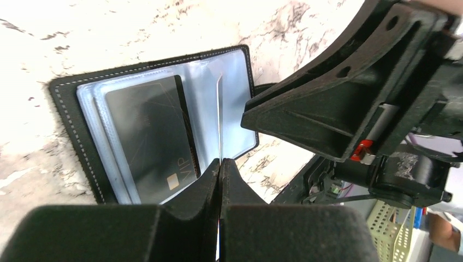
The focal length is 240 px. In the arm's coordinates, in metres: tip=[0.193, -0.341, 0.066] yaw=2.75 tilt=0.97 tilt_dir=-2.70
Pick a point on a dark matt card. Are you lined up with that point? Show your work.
Dark matt card: pixel (149, 136)
Going straight down, the gripper lands at: (182, 149)
Error right in the picture ~ -0.025 m
Error up in the picture ~ 0.014 m
Picture right, in the arm's axes = (cos(yaw), sin(yaw)) = (cos(2.75), sin(2.75)) = (-0.924, 0.382)
Picture up, in the arm's axes = (-sin(yaw), cos(yaw)) = (-0.382, -0.924)
Move = error right * picture right + error up * picture up = -0.025 * (-0.924, 0.382) + 0.014 * (-0.382, -0.924) = (0.018, -0.022) m
Target = tip + move = (0.193, -0.341) + (0.018, -0.022) = (0.211, -0.363) m
Length of the move = sqrt(0.018**2 + (-0.022)**2) = 0.028 m
Lined up (within 0.02 m)? 0.028 >= 0.02, so no
